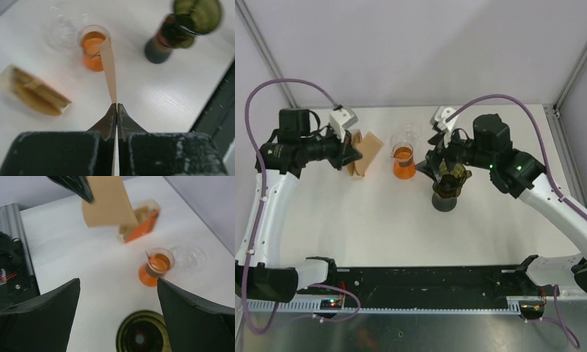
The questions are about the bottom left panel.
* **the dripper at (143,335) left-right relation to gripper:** Right
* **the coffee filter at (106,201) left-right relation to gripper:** Left
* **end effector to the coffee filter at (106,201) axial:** 16 cm
